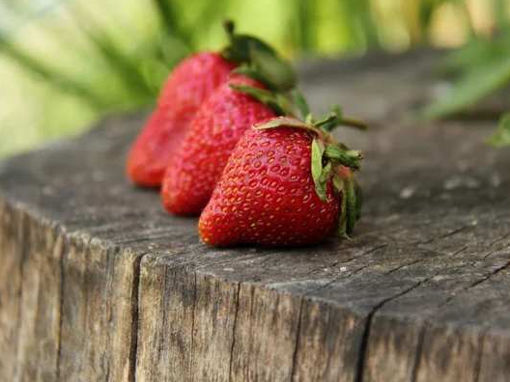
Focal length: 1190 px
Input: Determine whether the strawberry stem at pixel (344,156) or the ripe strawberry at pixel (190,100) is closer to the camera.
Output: strawberry stem
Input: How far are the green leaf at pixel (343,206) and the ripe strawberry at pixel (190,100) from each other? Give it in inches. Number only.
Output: 2.6
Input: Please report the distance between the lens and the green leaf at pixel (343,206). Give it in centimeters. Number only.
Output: 26.4
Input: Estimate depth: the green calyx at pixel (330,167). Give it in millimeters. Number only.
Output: 259
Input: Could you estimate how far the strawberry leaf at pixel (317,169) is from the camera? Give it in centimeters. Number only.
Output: 25.5
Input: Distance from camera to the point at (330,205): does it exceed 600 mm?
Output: no
